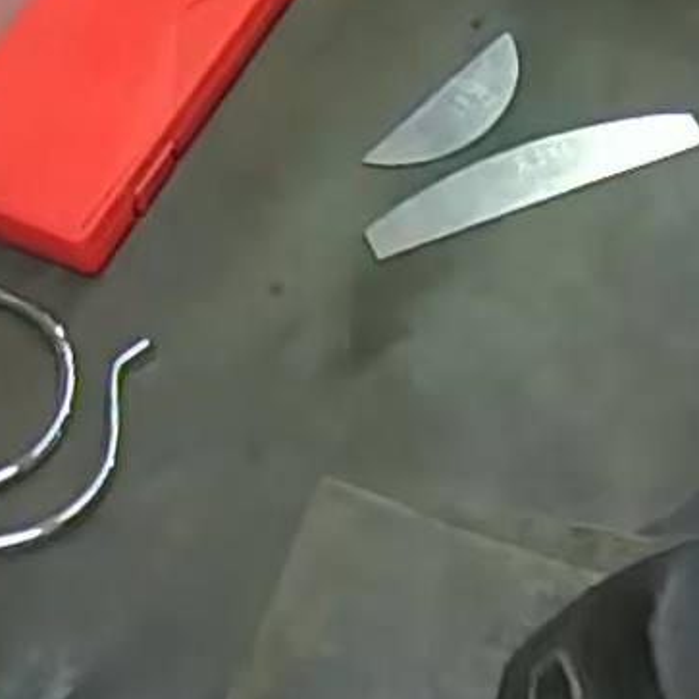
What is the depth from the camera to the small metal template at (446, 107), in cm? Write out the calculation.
Edges: (368, 166), (513, 36)
Actual size parallel to the image plane ≈ 8.8 cm
Apparent size = √((513 - 368)² + (166 - 36)²) = 195 px
Focal length ≈ 1310 px
Depth = focal length · actual size / apparent size = 1310 · 8.8 / 195 = 59.1 cm
